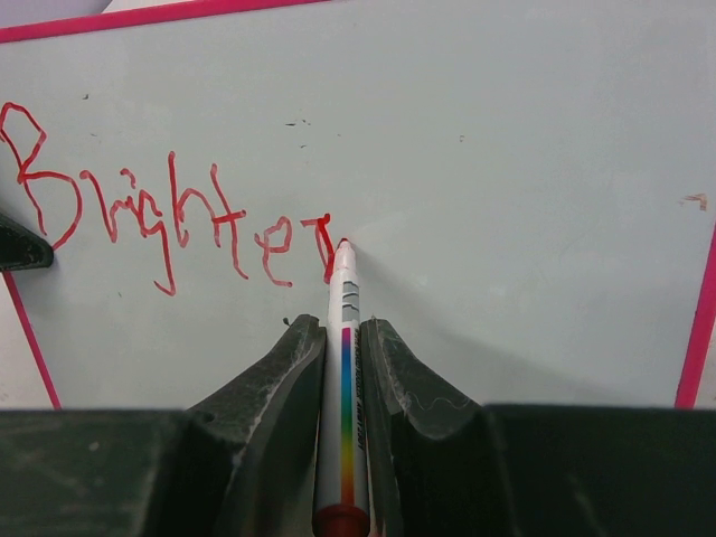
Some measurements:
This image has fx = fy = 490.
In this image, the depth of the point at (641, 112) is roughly 14.9 cm.
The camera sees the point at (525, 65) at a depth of 15.5 cm.
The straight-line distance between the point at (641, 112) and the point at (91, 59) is 21.5 cm.
